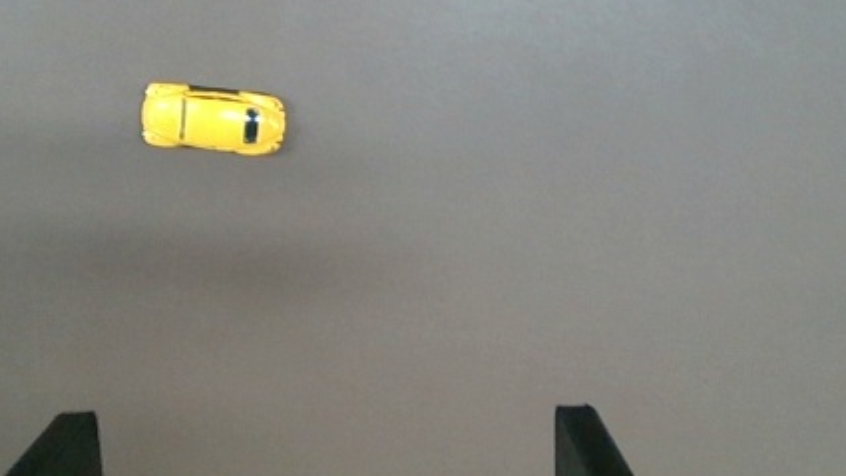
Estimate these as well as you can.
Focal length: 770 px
| required lateral move for the yellow beetle car | left |
